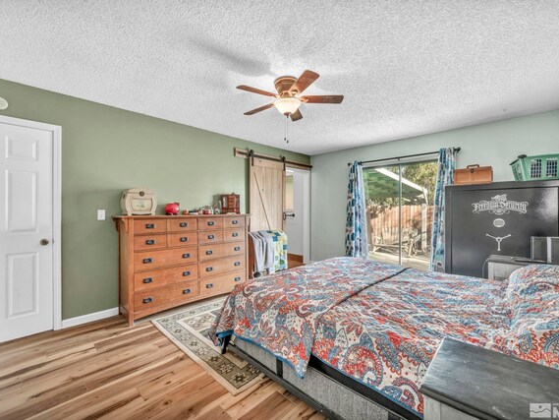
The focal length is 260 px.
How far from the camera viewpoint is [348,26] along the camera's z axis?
1751 mm

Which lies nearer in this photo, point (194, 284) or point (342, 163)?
point (194, 284)

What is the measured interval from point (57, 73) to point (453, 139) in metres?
4.92

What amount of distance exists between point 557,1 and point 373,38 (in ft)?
3.28

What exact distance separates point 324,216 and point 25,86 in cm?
491

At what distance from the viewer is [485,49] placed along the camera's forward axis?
6.55 ft

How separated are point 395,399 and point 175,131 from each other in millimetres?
3751

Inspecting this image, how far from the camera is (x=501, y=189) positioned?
2.83m

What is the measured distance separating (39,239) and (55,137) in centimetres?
108

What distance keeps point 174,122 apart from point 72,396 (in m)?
3.15

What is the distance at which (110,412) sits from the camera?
1.64 meters

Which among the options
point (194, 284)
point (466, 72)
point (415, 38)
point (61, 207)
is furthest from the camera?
point (194, 284)

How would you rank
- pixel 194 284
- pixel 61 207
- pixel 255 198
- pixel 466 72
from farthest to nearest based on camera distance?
pixel 255 198 → pixel 194 284 → pixel 61 207 → pixel 466 72

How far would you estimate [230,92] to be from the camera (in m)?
2.73

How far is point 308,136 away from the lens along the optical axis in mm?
4329

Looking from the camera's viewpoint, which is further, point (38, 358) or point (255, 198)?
point (255, 198)

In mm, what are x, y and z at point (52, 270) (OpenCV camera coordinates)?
(-2378, 627, 2706)

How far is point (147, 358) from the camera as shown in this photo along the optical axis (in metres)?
2.24

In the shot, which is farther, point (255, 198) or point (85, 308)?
point (255, 198)

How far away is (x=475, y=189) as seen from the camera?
9.78 feet

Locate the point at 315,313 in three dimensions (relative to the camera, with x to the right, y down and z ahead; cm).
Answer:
(22, 63, 162)

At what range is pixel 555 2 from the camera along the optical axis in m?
1.56

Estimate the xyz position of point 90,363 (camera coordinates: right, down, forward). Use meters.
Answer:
(-1.57, 1.27, 2.15)
